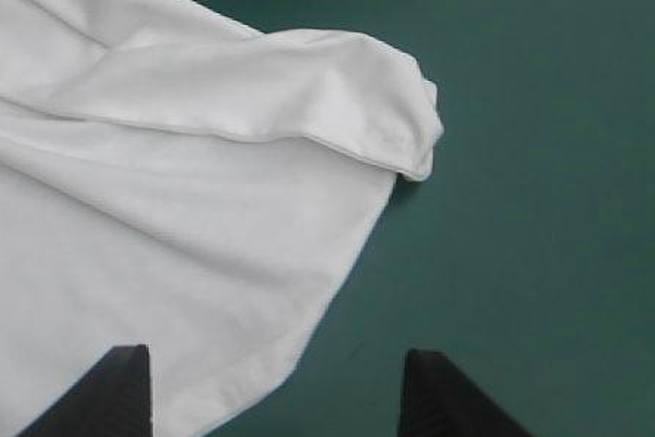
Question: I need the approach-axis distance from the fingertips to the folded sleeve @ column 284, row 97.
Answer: 27.2 centimeters.

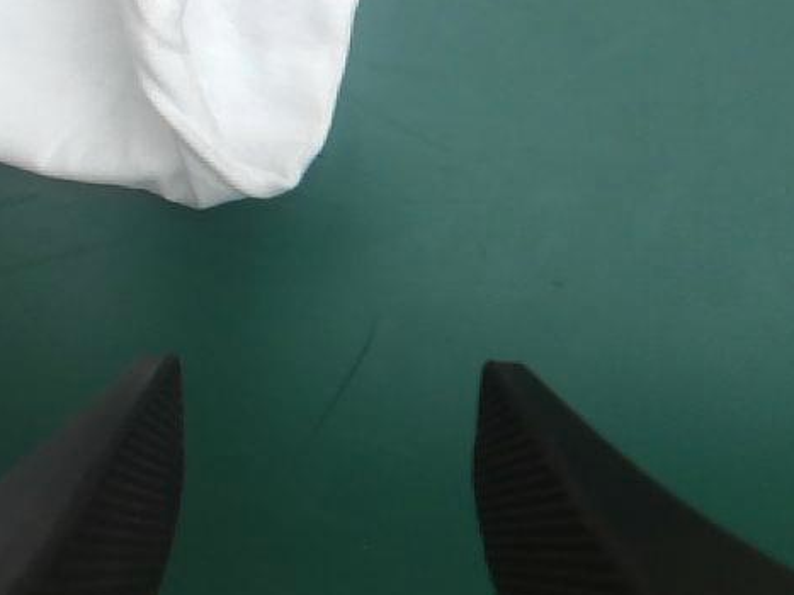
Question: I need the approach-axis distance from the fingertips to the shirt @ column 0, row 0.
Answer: 12.4 centimeters.

